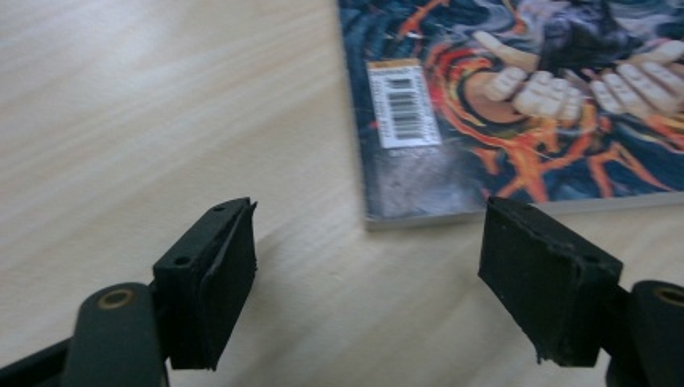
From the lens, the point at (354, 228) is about 11.5 cm away.
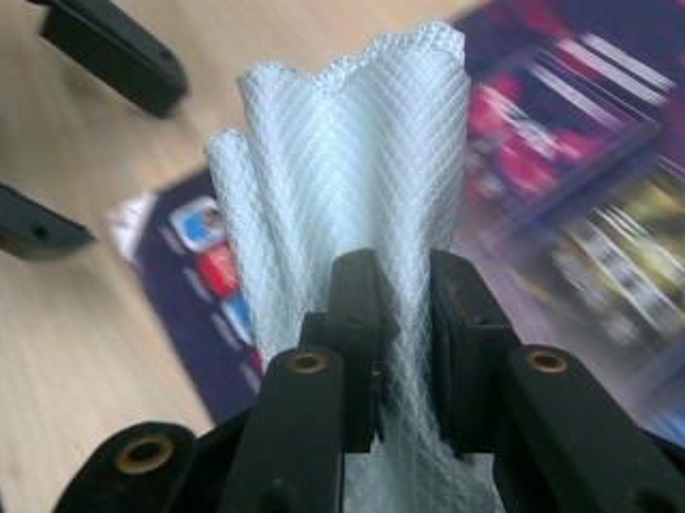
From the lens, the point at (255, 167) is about 10.0 cm away.
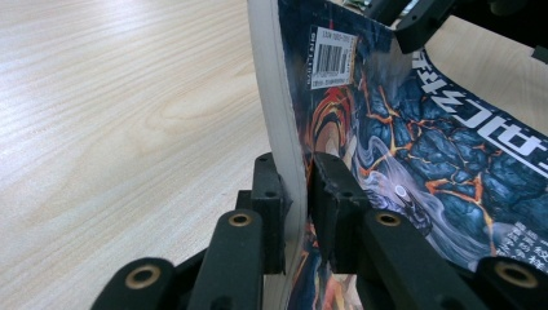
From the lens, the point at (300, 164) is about 8.5 cm away.
